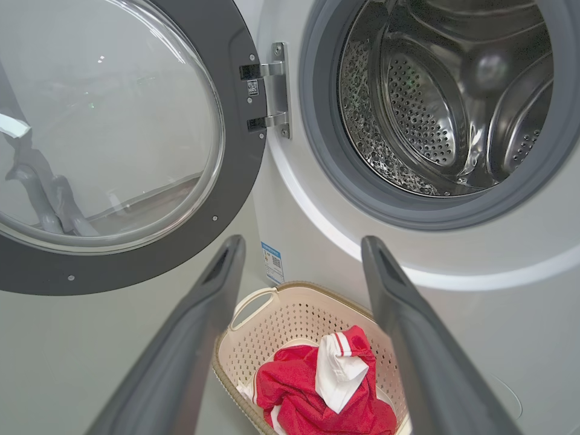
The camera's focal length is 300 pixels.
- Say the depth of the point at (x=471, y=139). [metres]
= 0.628
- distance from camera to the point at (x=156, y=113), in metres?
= 0.337
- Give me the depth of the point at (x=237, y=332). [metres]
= 0.471
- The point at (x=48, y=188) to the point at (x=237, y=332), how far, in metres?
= 0.320
